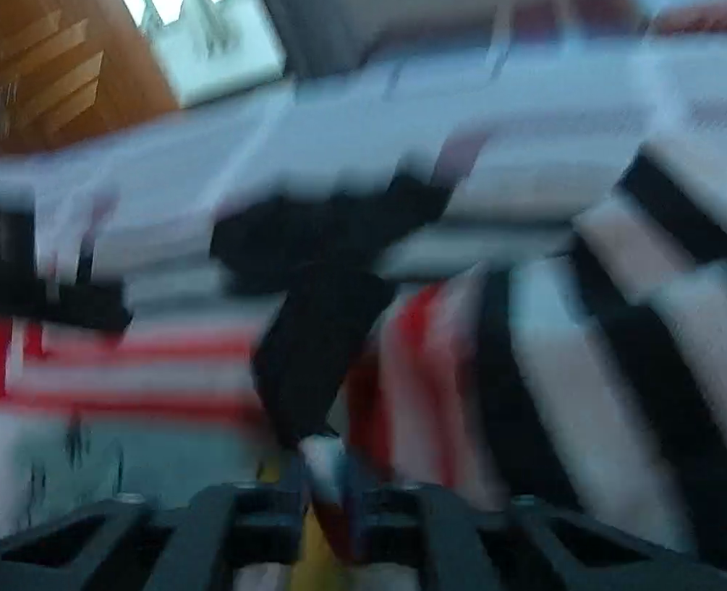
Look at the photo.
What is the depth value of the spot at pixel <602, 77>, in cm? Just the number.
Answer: 36.2
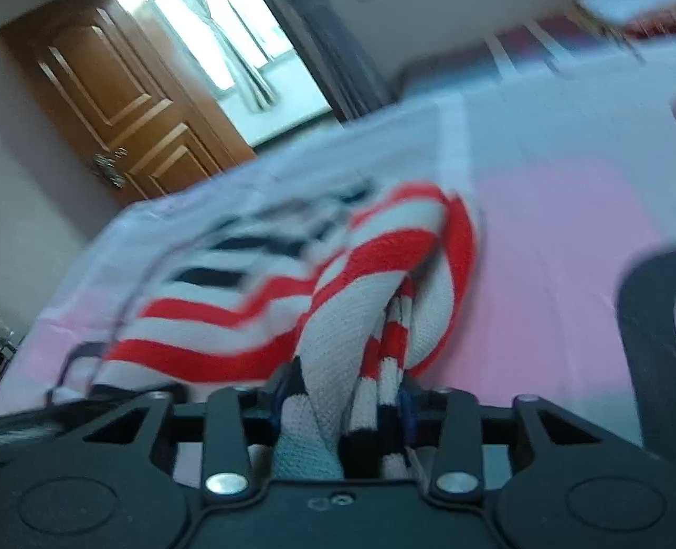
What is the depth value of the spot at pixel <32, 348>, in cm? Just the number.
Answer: 50.3
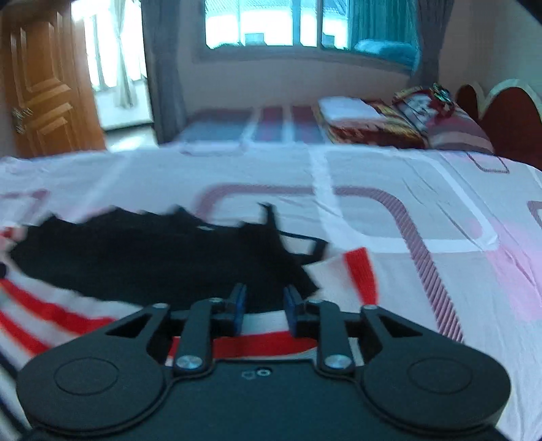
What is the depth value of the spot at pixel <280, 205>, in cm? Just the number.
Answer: 29.3
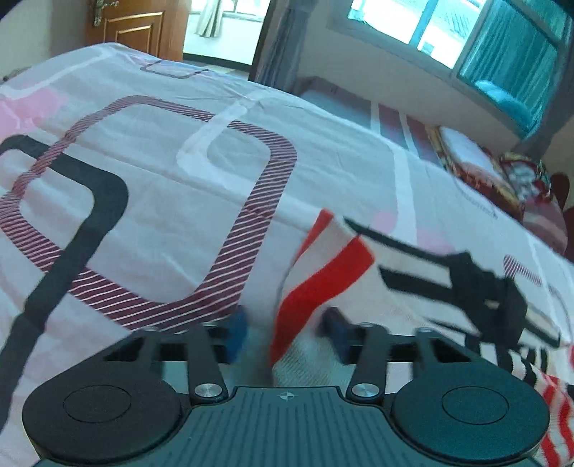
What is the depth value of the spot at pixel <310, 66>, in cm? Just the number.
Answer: 142.4
